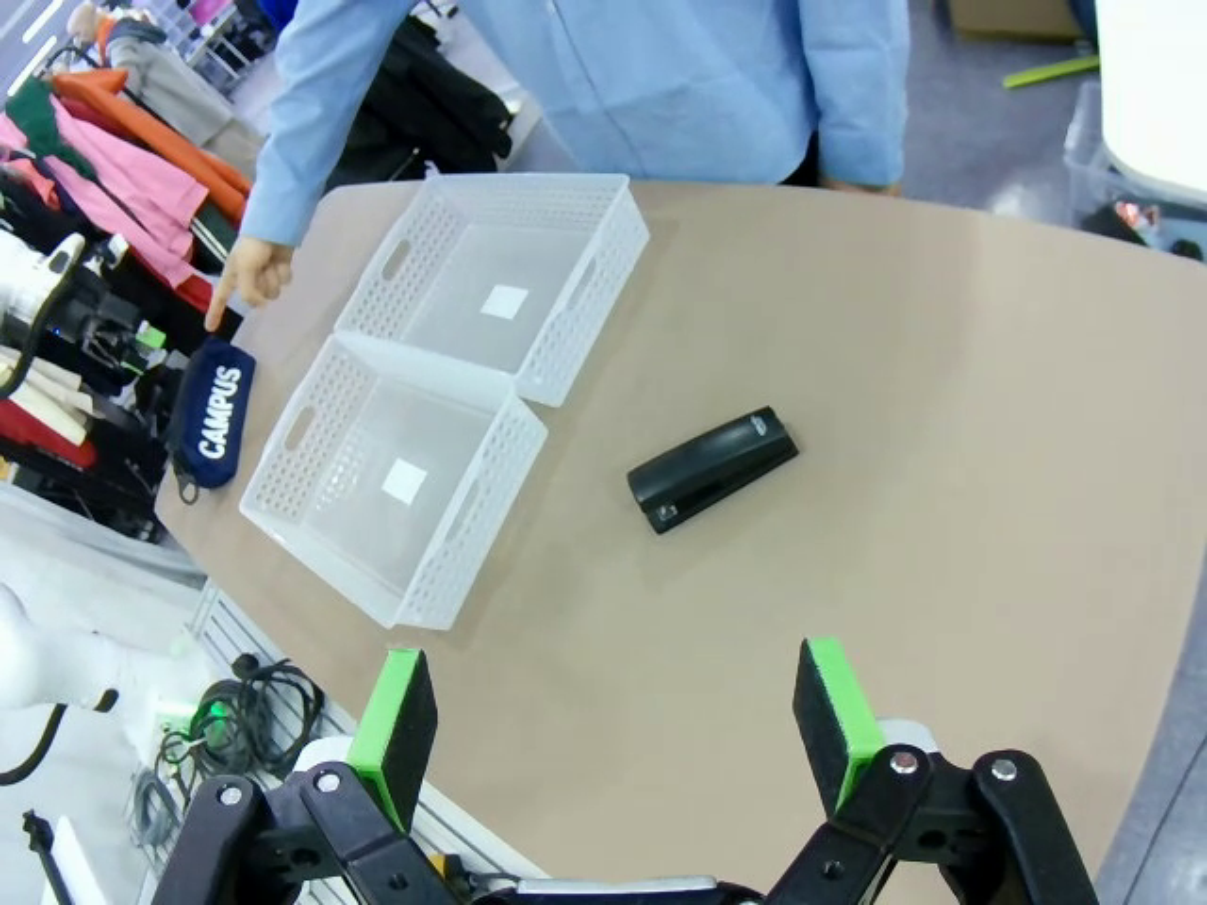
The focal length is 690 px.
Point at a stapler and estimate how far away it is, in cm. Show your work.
Location: (715, 470)
Opposite edges: (638, 506), (782, 424)
Span in the image = √((782 − 638)² + (506 − 424)²) = 166 px
Actual span ≈ 11.3 cm
Distance = focal length × actual span / span in the image = 690 × 11.3 / 166 = 47.0 cm
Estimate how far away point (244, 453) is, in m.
0.824
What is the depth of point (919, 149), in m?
1.593
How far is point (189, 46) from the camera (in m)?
3.900
